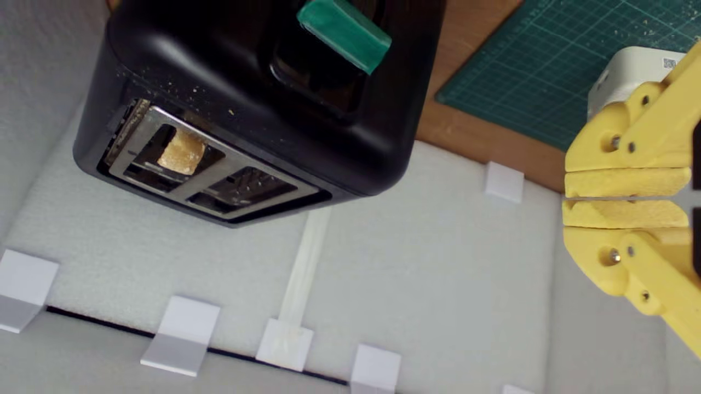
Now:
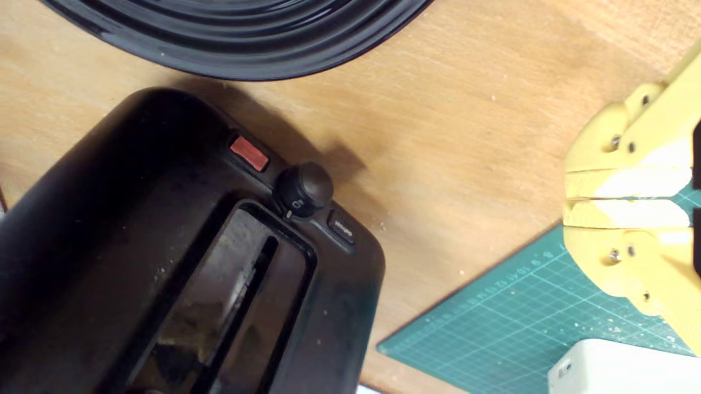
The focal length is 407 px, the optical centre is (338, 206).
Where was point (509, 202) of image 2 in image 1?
out of view
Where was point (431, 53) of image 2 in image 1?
out of view
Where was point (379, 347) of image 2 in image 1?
[437, 96]
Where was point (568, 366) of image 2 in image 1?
[606, 77]
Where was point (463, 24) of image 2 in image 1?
out of view
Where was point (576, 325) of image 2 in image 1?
[615, 32]
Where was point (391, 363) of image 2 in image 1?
[447, 113]
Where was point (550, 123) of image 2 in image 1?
out of view
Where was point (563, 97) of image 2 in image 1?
out of view
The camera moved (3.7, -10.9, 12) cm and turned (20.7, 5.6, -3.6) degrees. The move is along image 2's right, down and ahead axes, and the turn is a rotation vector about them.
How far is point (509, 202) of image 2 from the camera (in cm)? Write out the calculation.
Match in image 1: out of view, so can't triangulate
Estimated depth: about 30.7 cm
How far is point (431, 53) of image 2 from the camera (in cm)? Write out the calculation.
Match in image 1: out of view, so can't triangulate
Estimated depth: about 24.3 cm
